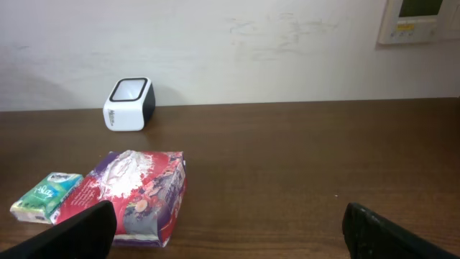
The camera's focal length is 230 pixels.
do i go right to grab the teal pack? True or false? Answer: False
